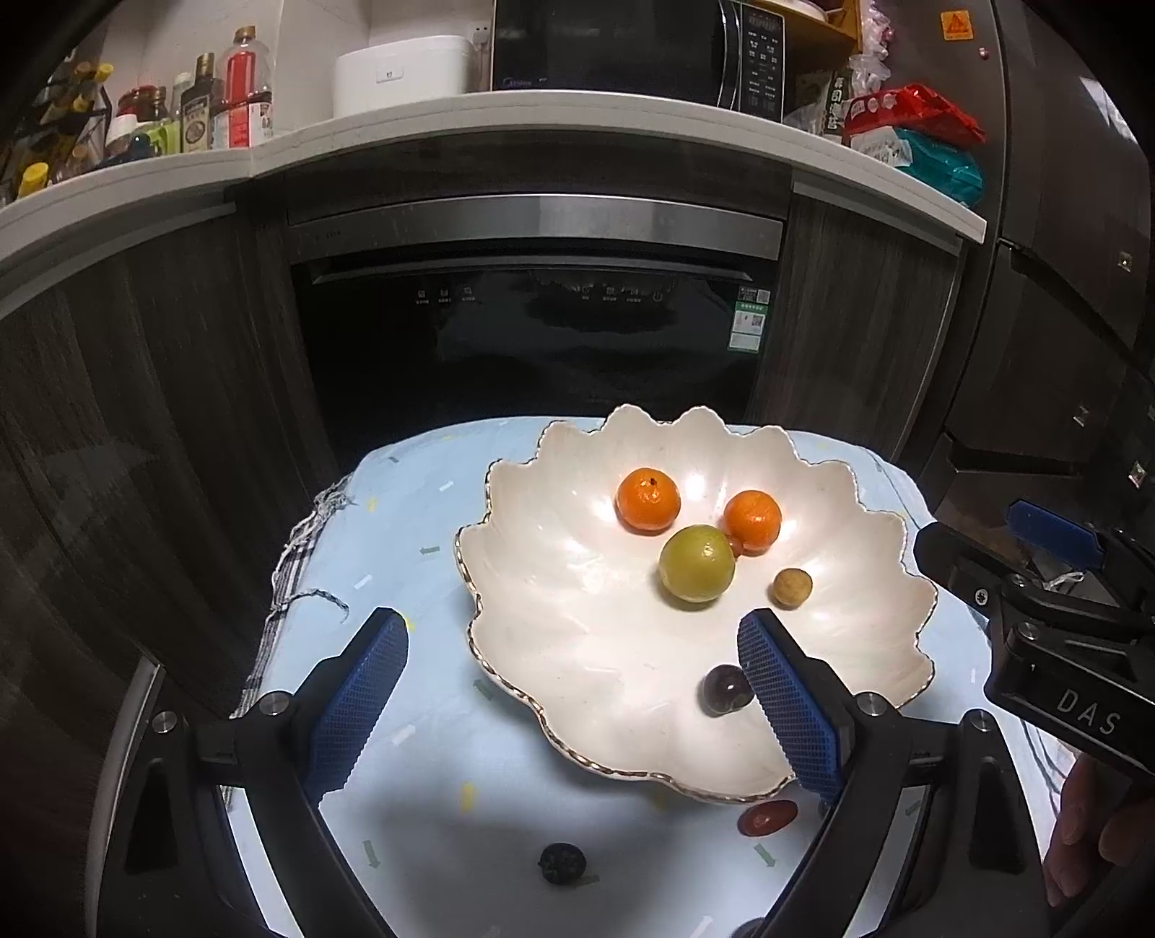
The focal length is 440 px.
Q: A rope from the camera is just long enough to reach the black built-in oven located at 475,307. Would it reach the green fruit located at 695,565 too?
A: yes
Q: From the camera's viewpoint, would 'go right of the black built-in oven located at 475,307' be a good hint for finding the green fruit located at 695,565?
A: yes
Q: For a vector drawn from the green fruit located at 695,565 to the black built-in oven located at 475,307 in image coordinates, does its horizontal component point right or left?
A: left
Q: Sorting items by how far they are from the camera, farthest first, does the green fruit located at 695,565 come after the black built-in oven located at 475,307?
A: yes
